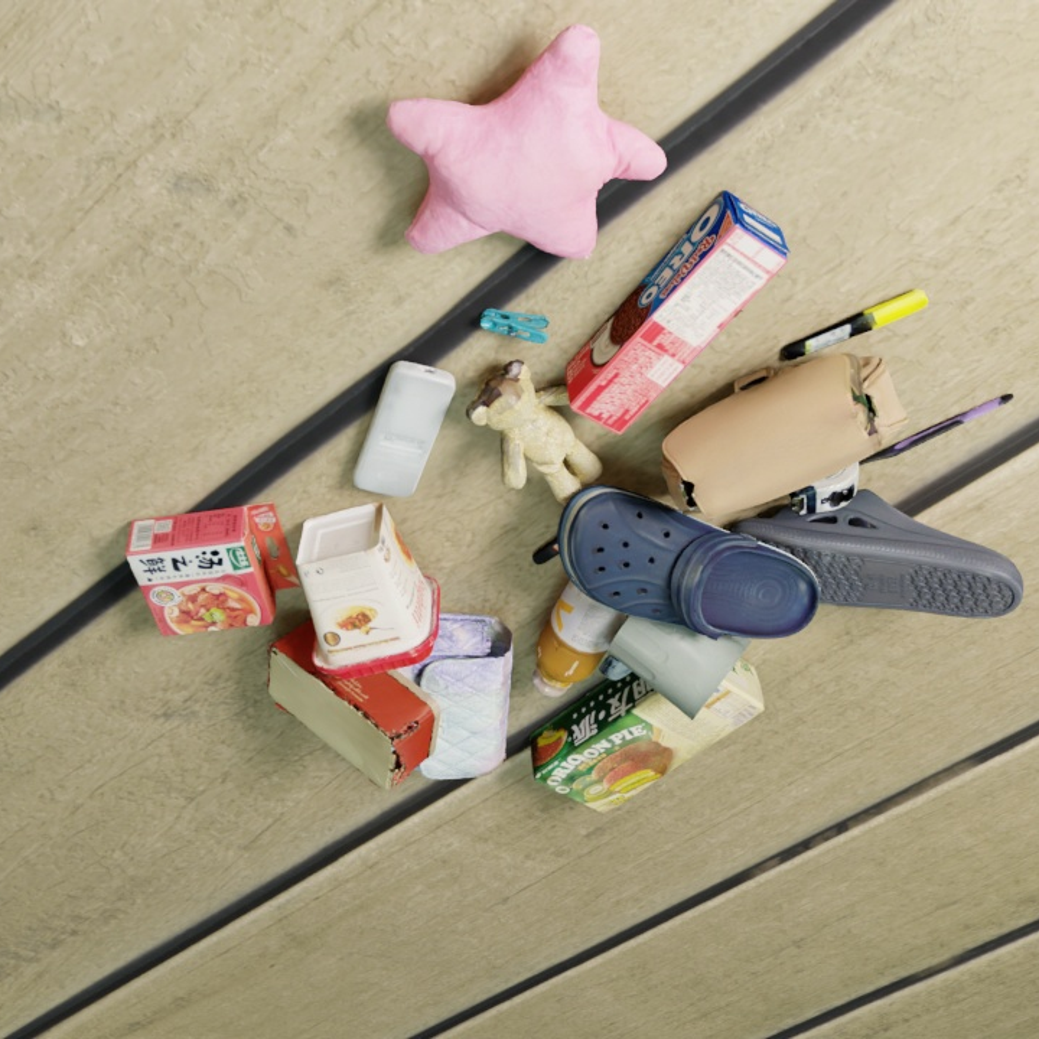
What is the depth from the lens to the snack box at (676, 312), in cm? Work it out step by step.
Edges: (764, 216), (582, 417)
Actual span across the line of sight ≈ 21.2 cm
Apparent span = √((764 − 582)² + (417 − 216)²) = 271 px
Focal length ≈ 1320 px
Distance = focal length × actual span ÷ apparent span = 1320 × 21.2 ÷ 271 = 103.3 cm
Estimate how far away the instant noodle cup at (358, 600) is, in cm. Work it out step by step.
Edges: (368, 503), (368, 674)
Actual span across the line of sight ≈ 15.3 cm
Apparent span = 674 − 503 = 171 px
Distance = focal length × actual span ÷ apparent span = 1320 × 15.3 ÷ 171 = 118.1 cm
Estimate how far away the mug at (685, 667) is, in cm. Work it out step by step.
Edges: (626, 618), (717, 691)
Actual span across the line of sight ≈ 10.9 cm
Apparent span = √((717 − 626)² + (691 − 618)²) = 117 px
Distance = focal length × actual span ÷ apparent span = 1320 × 10.9 ÷ 117 = 123.0 cm
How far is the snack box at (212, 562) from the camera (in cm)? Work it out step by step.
Edges: (135, 579), (294, 559)
Actual span across the line of sight ≈ 14.4 cm
Apparent span = √((294 − 135)² + (579 − 559)²) = 160 px
Distance = focal length × actual span ÷ apparent span = 1320 × 14.4 ÷ 160 = 118.8 cm
